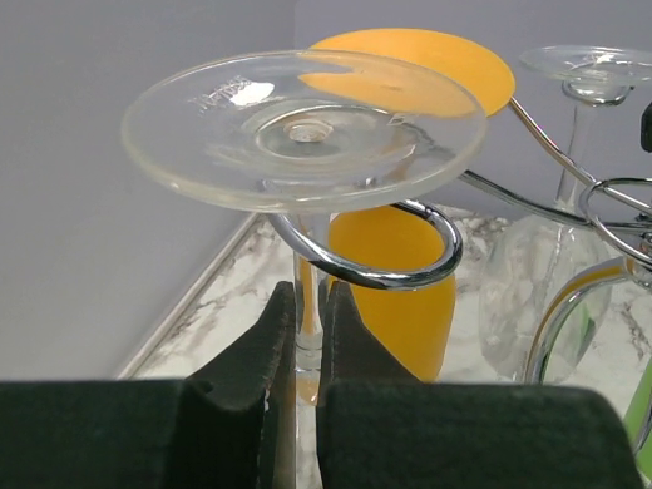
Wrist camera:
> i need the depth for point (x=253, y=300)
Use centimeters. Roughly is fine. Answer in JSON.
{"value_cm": 58}
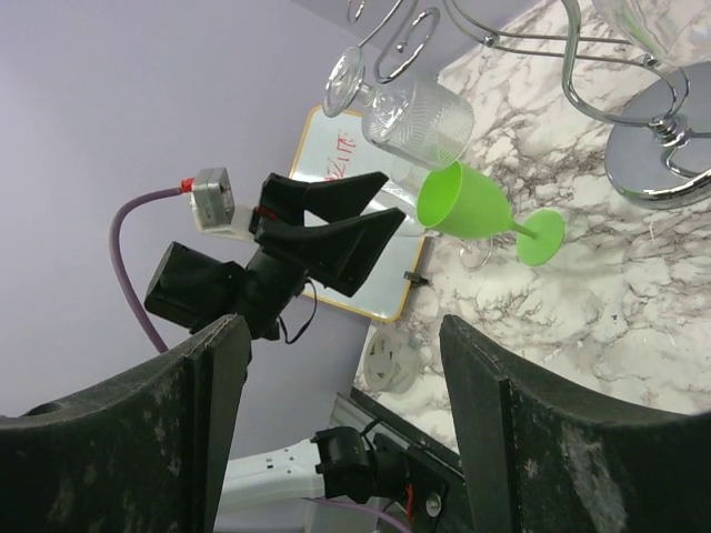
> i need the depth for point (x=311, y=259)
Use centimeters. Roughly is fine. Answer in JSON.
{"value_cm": 36}
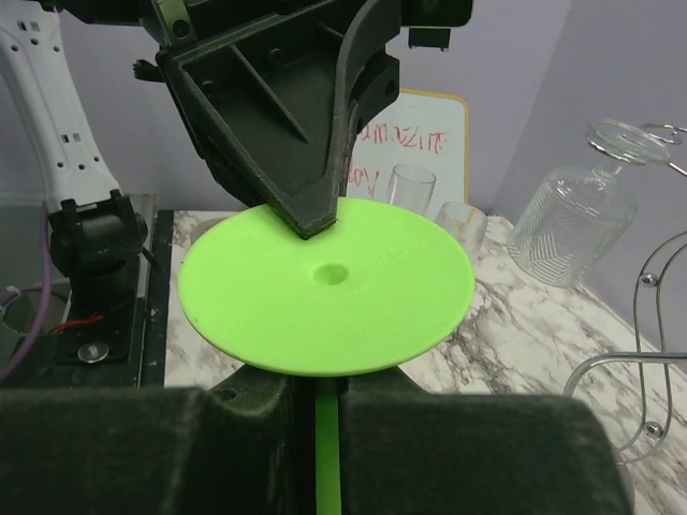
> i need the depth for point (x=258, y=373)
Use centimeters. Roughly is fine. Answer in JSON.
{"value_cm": 9}
